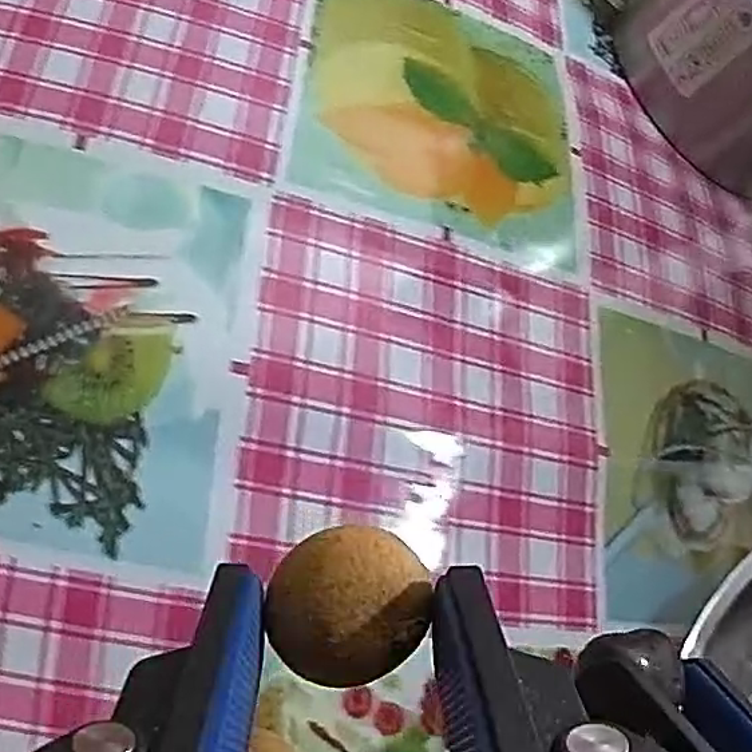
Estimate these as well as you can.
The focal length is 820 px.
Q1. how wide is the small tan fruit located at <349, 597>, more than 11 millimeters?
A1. Yes.

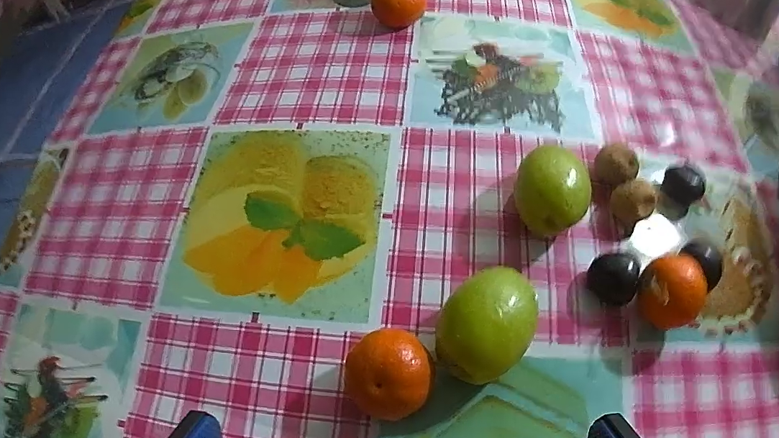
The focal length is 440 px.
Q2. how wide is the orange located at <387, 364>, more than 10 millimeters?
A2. Yes.

